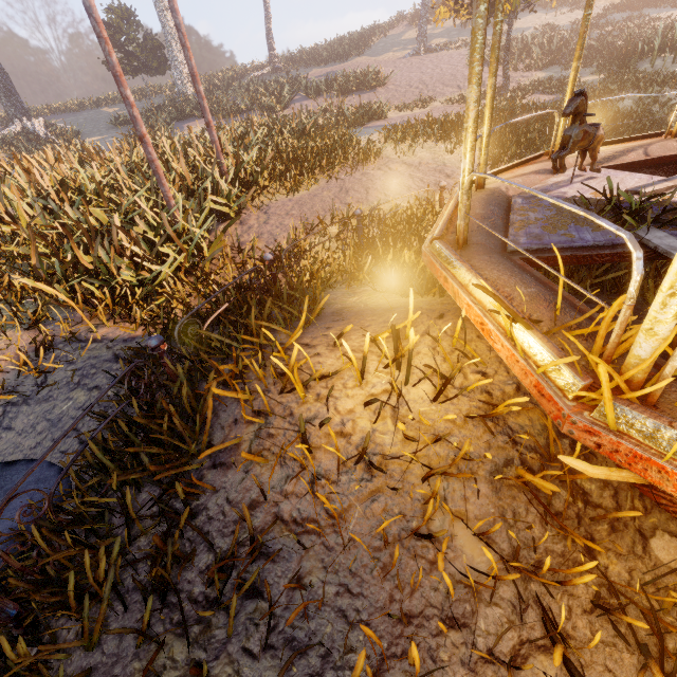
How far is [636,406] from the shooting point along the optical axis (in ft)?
4.63

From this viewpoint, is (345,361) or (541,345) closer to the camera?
(541,345)

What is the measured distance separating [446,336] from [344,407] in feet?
3.48

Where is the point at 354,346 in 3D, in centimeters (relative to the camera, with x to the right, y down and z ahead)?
(14, 7, 285)

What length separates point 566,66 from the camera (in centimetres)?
1583

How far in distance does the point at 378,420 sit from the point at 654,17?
31.5 m

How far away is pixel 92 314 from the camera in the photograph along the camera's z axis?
16.6ft

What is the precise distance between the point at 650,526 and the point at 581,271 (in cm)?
288

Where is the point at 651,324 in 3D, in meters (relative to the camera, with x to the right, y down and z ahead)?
(1.27, -0.06, 1.38)

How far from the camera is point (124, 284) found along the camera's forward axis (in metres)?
5.52

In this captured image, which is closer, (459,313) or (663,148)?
(459,313)

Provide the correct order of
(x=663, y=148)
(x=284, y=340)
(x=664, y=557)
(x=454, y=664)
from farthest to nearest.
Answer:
(x=663, y=148) > (x=284, y=340) > (x=664, y=557) > (x=454, y=664)

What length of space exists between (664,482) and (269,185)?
27.6 ft

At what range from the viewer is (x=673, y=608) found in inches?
63.1

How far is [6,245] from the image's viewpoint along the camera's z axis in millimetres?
6496

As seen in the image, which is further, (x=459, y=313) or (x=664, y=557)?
(x=459, y=313)

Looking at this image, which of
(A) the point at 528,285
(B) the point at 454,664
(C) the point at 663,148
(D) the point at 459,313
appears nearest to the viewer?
(B) the point at 454,664

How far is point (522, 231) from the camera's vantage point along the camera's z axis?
11.2 ft

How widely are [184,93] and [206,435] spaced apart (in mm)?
33328

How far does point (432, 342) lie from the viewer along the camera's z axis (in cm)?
274

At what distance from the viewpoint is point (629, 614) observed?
1.60 meters

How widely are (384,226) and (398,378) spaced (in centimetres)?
482

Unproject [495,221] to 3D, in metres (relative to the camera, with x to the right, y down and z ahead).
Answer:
(1.70, -1.26, 3.66)
